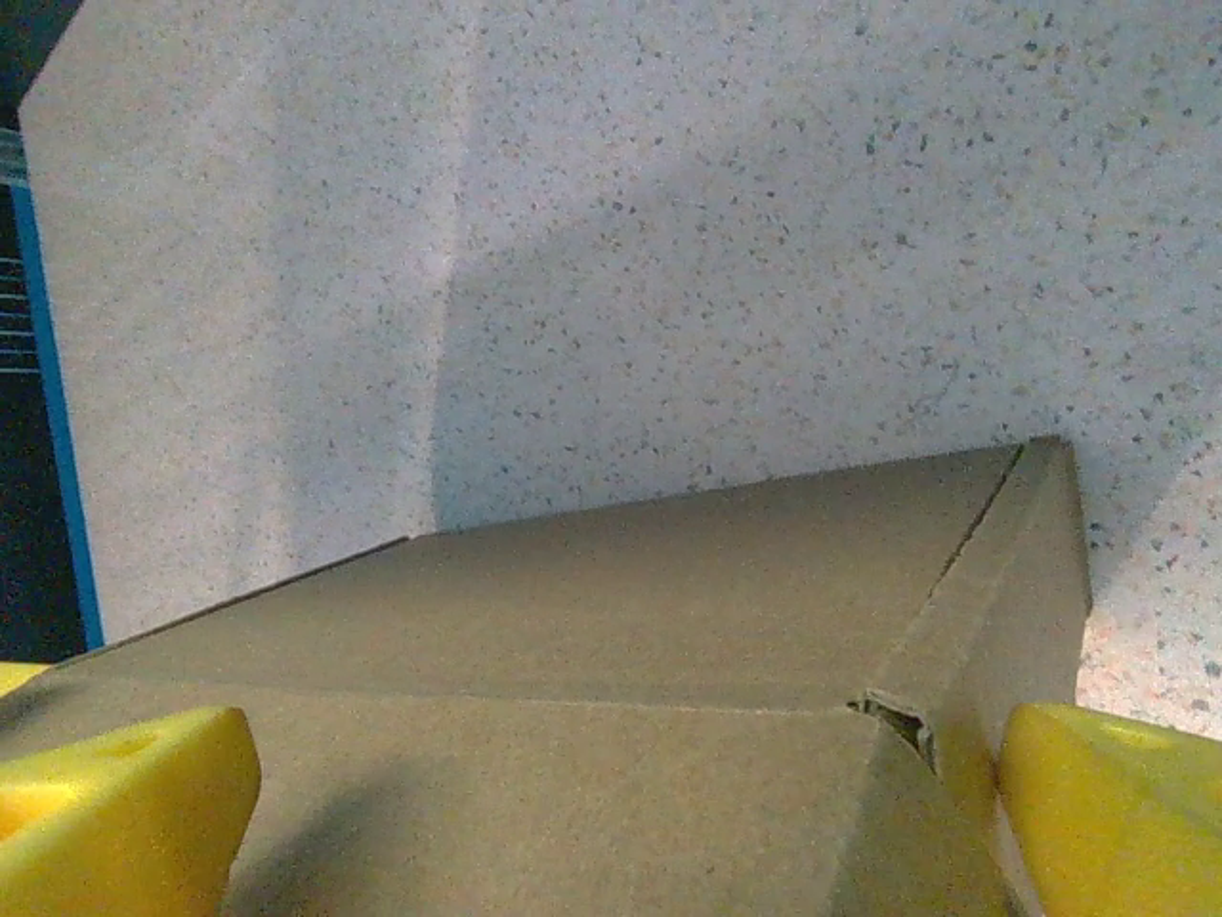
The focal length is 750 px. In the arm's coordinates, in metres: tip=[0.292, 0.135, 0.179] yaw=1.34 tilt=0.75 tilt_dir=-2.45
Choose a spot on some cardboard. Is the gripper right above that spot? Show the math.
Cardboard: at (728, 702)
Where the gripper would land: (625, 743)
Gap right in the picture ~ 0.006 m
Gap up in the picture ~ 0.001 m
Picture right, in the arm's axes = (cos(yaw), sin(yaw)) = (cos(1.34), sin(1.34)) = (0.229, 0.973)
Picture up, in the arm's axes = (-sin(yaw), cos(yaw)) = (-0.973, 0.229)
Move = gap right * picture right + gap up * picture up = 0.006 * (0.229, 0.973) + 0.001 * (-0.973, 0.229) = (0.000, 0.006) m
New position = tip + move = (0.292, 0.135) + (0.000, 0.006) = (0.292, 0.141) m
Length of the move = sqrt(0.000**2 + 0.006**2) = 0.006 m
Lined up (within 0.02 m)? 0.006 < 0.02, so yes
